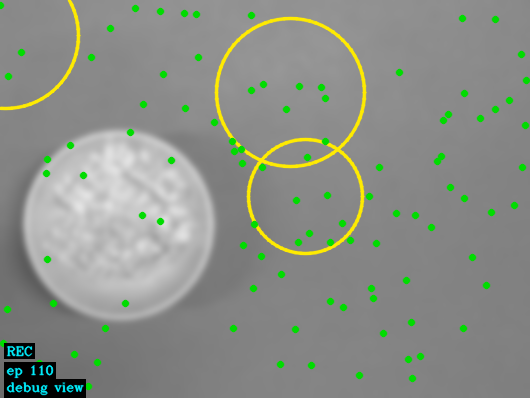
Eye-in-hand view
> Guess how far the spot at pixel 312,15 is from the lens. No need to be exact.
62 cm
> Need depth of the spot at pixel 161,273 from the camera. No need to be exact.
59 cm
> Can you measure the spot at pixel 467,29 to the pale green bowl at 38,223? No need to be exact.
35 cm
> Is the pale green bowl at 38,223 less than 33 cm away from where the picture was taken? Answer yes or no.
no
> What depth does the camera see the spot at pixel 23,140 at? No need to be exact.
59 cm
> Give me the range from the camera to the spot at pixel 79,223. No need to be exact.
58 cm
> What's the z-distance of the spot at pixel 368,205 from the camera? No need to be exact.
63 cm
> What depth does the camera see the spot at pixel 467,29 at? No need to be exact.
63 cm
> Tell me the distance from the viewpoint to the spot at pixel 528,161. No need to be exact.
65 cm
